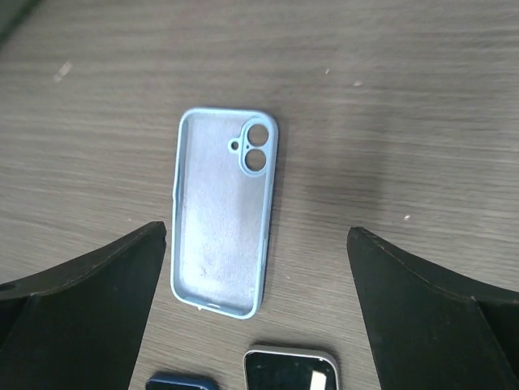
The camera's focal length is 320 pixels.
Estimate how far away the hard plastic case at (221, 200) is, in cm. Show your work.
Real size ≈ 15.6 cm
Opposite edges: (211, 310), (230, 109)
Apparent size = sqrt((230 - 211)^2 + (310 - 109)^2) = 202 px
Distance = focal length * real size / apparent size = 320 * 15.6 / 202 = 24.7 cm
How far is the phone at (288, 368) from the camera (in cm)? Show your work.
Real size ≈ 7.0 cm
Opposite edges: (244, 368), (337, 368)
Apparent size = 337 - 244 = 93 px
Distance = focal length * real size / apparent size = 320 * 7.0 / 93 = 24.1 cm
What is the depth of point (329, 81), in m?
0.207
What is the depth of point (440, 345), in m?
0.073
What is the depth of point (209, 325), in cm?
25.8
